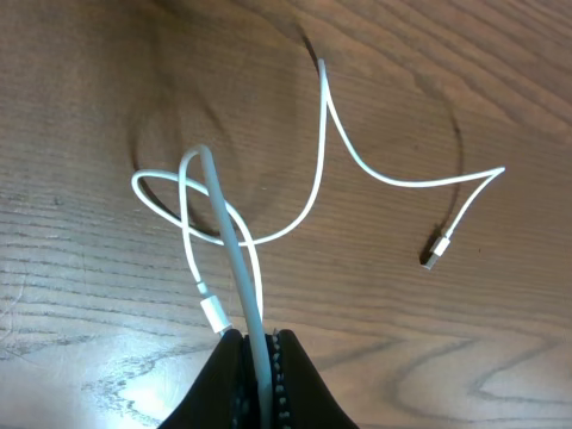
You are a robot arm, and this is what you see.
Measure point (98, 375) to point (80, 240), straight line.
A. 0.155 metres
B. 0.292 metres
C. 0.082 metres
C.

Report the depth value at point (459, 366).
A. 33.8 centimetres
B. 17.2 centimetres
A.

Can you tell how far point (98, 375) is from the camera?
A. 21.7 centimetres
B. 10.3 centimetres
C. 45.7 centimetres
A.

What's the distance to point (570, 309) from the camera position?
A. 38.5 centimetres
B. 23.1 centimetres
A.

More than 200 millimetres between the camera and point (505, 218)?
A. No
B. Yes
B.

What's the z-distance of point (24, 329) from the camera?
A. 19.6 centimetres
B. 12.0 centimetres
A.

